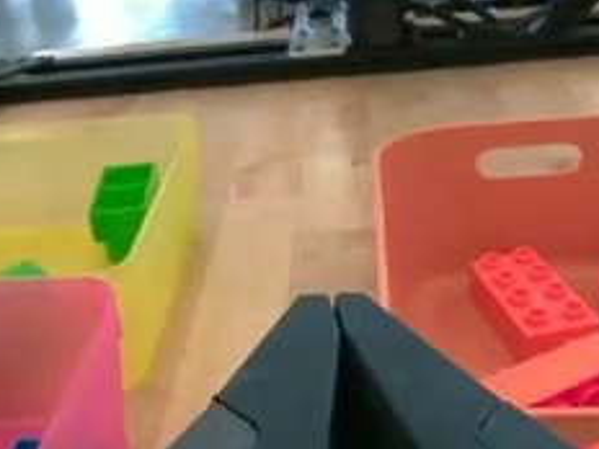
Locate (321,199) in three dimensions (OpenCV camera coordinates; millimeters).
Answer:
(13, -15, 520)

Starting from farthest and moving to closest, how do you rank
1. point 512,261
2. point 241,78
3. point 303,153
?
point 241,78 → point 303,153 → point 512,261

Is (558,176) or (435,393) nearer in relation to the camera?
(435,393)

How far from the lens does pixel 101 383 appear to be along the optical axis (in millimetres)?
299

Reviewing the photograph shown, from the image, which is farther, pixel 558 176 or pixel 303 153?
pixel 303 153

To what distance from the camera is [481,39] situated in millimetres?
718

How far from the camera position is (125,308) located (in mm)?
337

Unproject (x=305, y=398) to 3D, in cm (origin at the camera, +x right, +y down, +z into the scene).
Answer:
(0.0, 1.6, 7.7)

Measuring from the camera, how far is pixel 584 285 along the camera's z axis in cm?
40.0

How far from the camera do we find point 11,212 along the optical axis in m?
0.515

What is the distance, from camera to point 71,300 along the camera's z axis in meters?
0.327

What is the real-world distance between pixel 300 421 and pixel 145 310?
306 mm

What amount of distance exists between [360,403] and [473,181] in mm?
326

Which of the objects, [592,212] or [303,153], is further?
[303,153]

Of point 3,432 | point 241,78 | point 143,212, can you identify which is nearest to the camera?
point 3,432

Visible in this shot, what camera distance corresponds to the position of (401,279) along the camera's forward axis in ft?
1.315

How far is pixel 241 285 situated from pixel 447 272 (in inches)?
4.19

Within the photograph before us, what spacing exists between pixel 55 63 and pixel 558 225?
560 mm

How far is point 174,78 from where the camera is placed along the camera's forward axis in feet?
2.426

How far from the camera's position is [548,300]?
1.151ft

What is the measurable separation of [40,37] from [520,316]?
14.301 feet

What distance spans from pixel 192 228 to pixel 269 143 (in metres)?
0.153

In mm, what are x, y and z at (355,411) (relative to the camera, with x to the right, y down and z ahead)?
(6, 19, 88)
